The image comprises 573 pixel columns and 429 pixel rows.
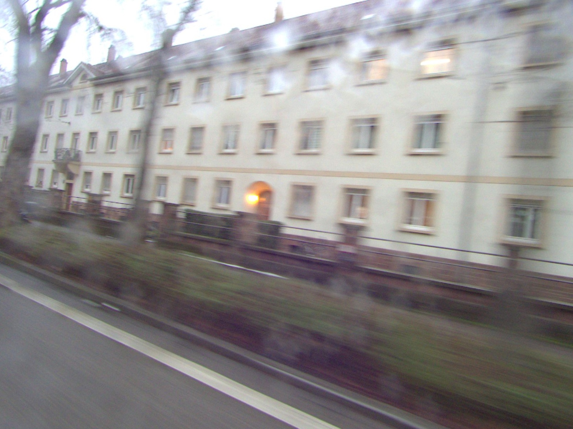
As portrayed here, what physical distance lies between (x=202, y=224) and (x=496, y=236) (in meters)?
10.4

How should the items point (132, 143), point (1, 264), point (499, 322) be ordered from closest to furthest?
point (499, 322) → point (1, 264) → point (132, 143)

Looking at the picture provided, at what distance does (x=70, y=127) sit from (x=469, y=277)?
32.0 meters

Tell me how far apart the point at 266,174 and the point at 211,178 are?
3954 mm

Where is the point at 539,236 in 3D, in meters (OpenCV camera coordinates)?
(2.47, 0.20, 3.33)

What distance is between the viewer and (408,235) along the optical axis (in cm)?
1385

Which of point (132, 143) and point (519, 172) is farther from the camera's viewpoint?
point (132, 143)

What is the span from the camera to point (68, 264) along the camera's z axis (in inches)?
266

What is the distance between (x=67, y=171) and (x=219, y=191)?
17387mm

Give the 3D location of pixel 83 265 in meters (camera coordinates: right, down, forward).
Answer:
(-3.66, 0.90, 6.57)

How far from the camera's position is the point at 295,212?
17226 mm

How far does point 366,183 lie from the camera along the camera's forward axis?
1506 cm

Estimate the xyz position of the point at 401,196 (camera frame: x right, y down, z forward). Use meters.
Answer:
(4.70, -0.69, 14.16)

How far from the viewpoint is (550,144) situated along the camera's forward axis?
338 centimetres

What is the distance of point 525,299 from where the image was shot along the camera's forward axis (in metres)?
3.31

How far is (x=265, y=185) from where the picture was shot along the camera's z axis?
18.4 metres

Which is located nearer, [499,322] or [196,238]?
[499,322]

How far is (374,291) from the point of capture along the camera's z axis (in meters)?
8.20

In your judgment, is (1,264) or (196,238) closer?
(1,264)

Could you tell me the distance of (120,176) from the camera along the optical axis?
84.3 feet

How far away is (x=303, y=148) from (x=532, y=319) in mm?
14708

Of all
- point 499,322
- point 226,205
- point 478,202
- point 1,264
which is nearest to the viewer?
point 499,322

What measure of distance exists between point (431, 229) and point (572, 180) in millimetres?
4670
